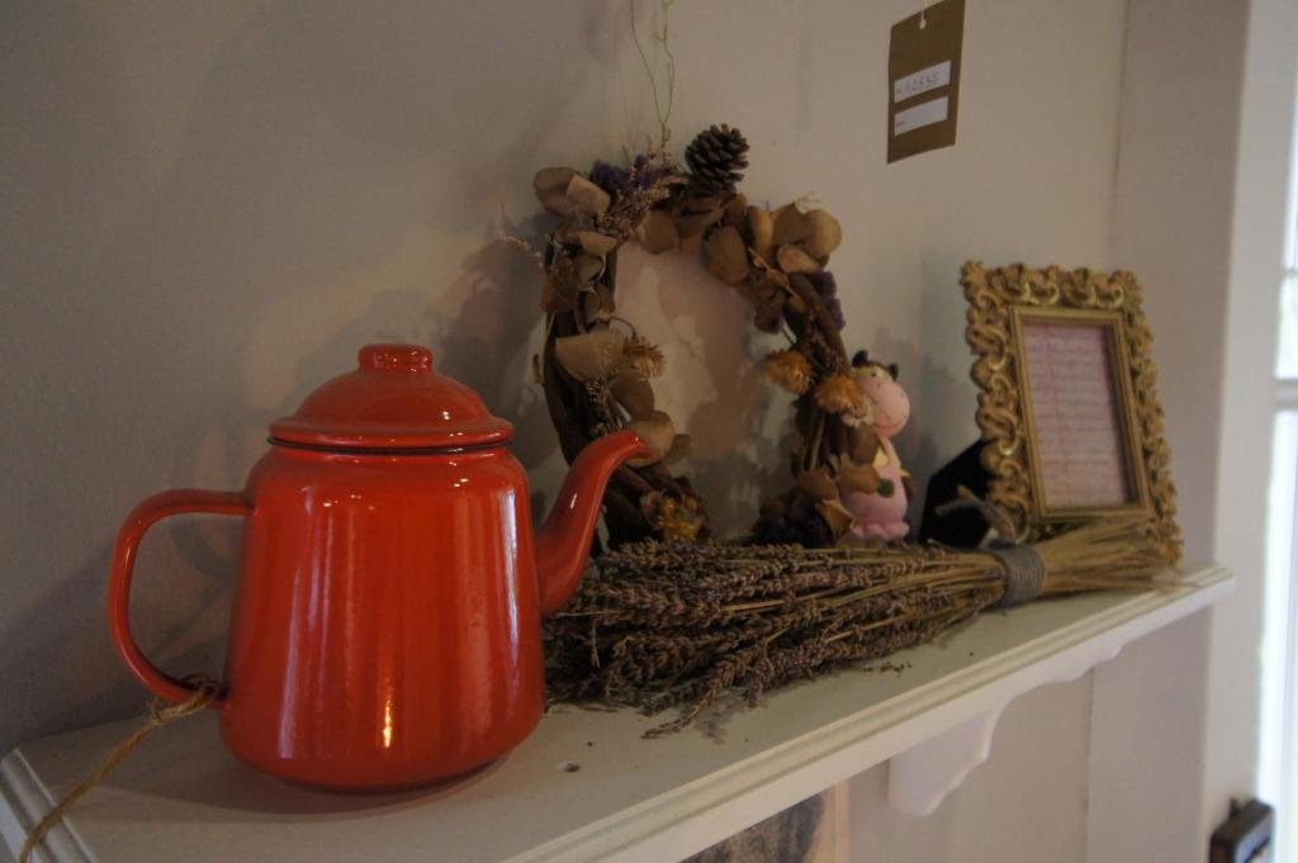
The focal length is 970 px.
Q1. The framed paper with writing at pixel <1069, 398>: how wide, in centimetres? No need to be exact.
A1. about 14 cm

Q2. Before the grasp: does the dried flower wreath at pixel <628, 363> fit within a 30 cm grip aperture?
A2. yes

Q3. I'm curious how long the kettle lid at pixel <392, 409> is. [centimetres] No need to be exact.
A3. about 9 cm

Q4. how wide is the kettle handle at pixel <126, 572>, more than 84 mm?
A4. no

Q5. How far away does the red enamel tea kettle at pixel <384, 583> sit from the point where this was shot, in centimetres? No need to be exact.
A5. about 37 cm

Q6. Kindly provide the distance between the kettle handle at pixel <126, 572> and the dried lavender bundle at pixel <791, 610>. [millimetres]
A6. about 308 mm

